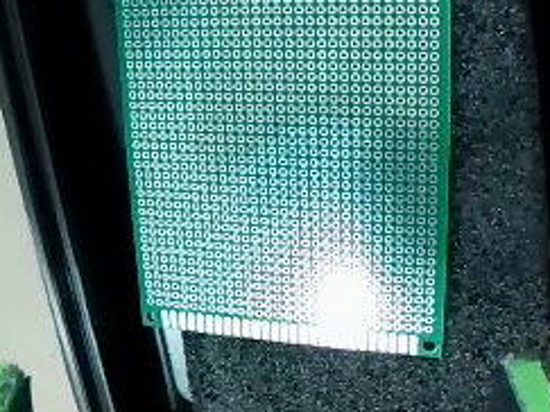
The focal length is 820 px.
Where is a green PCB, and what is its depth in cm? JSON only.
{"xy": [284, 5], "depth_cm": 18.4}
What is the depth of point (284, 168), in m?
0.20
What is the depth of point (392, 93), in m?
0.18
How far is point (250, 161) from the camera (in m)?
0.20
